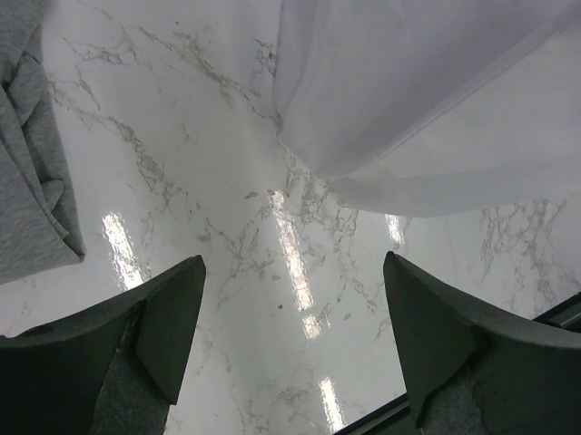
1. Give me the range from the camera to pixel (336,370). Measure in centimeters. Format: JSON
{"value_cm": 42.1}
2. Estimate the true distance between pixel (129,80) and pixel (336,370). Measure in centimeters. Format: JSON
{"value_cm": 37.5}
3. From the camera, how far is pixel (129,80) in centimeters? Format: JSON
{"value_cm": 30.8}
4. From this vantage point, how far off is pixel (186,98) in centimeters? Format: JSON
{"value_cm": 32.7}
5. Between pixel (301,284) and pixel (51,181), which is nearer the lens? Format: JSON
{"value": "pixel (51,181)"}
